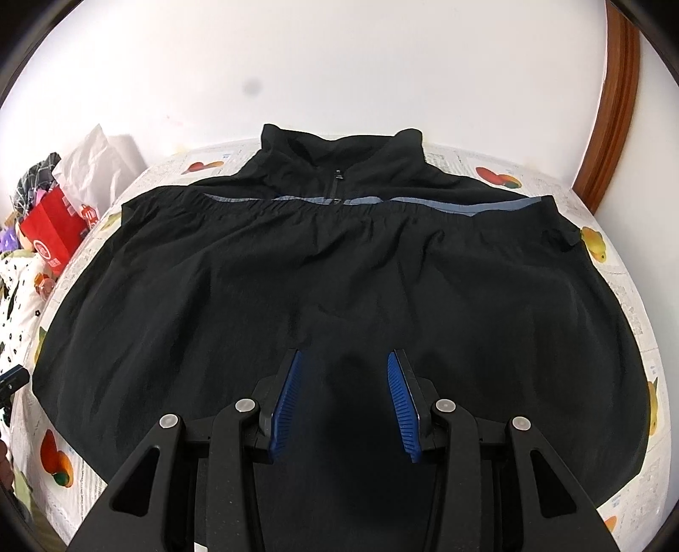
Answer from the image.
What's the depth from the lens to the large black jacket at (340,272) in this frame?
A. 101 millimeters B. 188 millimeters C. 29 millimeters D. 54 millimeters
B

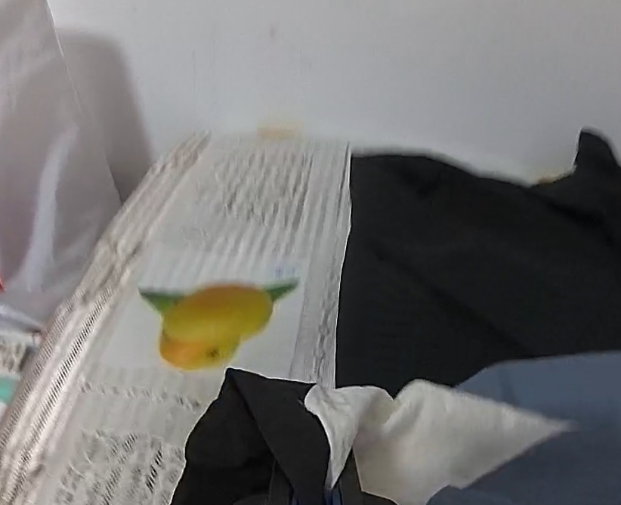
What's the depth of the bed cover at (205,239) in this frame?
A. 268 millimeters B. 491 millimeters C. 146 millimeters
A

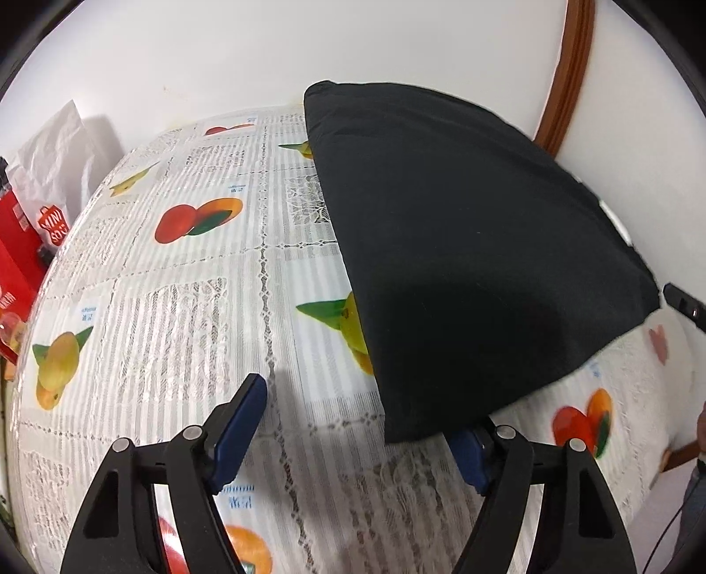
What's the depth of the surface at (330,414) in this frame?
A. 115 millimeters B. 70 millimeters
A

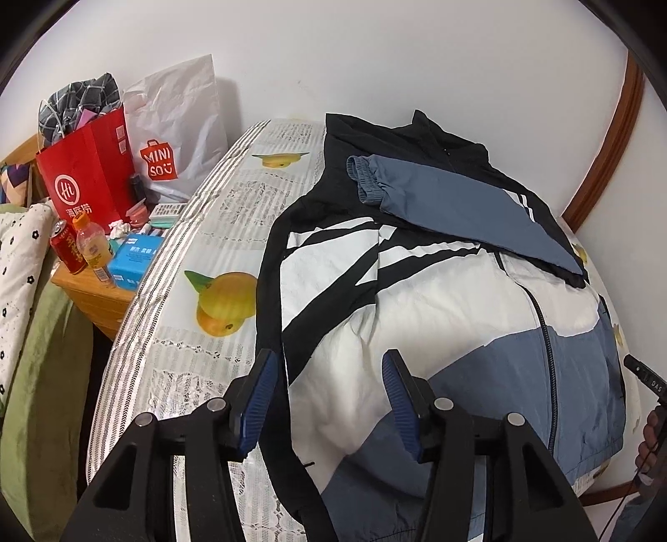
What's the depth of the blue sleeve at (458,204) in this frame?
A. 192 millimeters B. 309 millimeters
B

